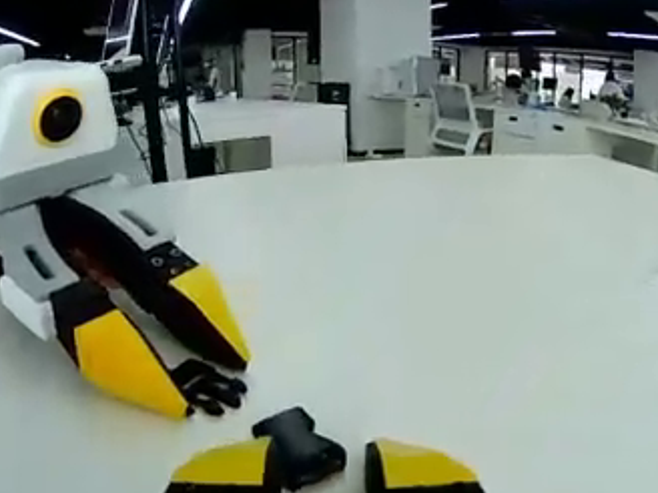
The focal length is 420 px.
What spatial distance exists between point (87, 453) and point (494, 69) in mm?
6218

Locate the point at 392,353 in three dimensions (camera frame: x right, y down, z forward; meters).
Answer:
(0.027, 0.046, 0.176)

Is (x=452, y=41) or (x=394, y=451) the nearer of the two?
(x=394, y=451)

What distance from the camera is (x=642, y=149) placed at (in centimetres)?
218.4

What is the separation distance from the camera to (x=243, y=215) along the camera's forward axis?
38.1 cm

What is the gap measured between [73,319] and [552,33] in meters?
6.18

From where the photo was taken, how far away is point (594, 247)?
292 millimetres

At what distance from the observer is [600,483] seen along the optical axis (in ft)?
0.33

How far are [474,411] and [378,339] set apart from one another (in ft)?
0.20

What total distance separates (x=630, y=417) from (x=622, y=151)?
9.392 feet

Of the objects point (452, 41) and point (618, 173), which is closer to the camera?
point (618, 173)

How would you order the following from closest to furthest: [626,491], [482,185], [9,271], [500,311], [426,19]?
[626,491] → [9,271] → [500,311] → [482,185] → [426,19]

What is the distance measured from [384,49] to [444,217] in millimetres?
4637

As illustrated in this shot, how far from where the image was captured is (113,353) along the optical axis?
0.14m

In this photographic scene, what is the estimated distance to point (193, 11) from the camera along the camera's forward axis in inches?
187.98

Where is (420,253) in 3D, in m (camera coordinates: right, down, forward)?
(0.062, 0.005, 0.283)

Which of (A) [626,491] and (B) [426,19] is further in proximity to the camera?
(B) [426,19]

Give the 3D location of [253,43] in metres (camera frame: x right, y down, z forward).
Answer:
(-0.989, -2.697, 5.102)

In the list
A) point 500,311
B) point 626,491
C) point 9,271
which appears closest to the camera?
point 626,491

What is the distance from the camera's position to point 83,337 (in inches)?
5.20

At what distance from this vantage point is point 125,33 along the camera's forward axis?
0.62 meters

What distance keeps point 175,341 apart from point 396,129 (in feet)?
15.36

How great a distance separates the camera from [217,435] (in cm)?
13.3
